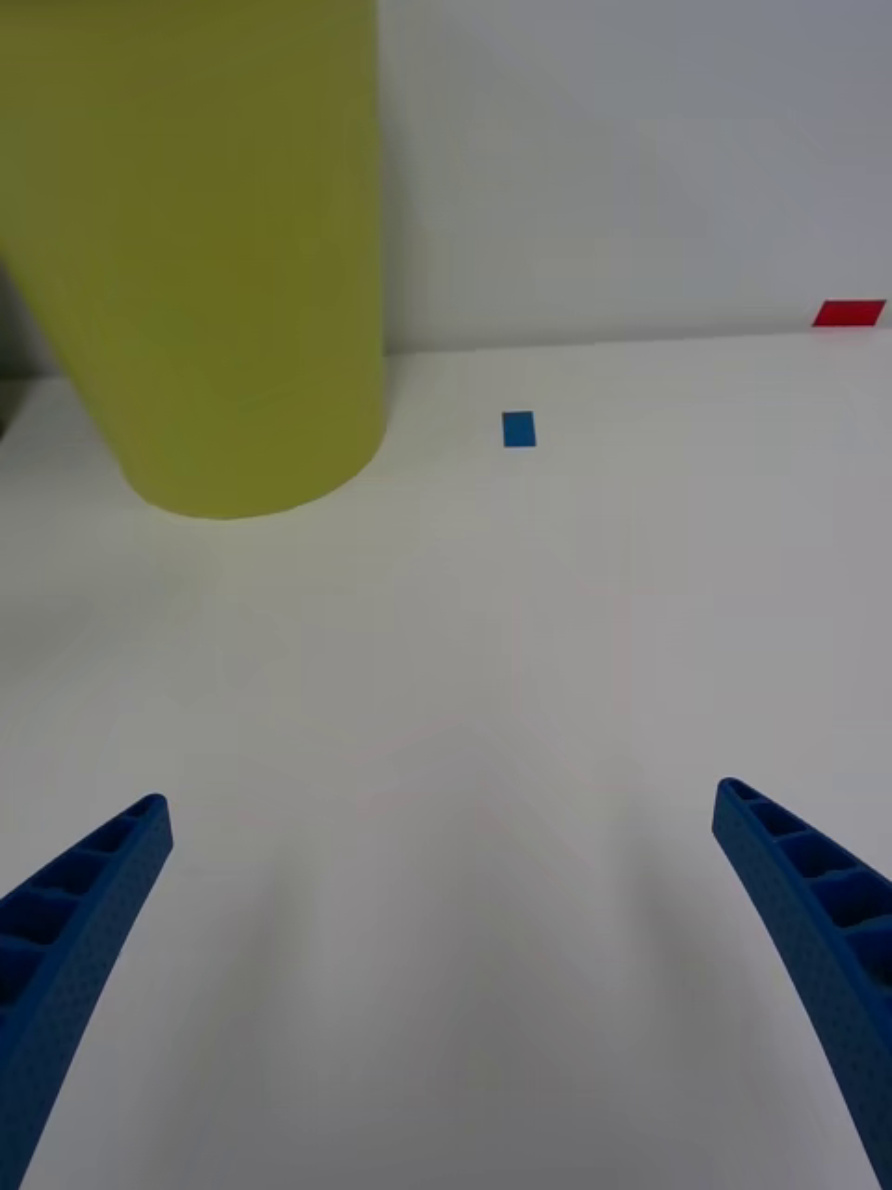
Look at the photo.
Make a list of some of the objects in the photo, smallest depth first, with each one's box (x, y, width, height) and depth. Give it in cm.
1. yellow bucket: [0, 0, 385, 517], 26.4 cm
2. blue square sticker: [502, 411, 35, 37], 43.9 cm
3. red tape piece: [814, 299, 72, 28], 51.0 cm

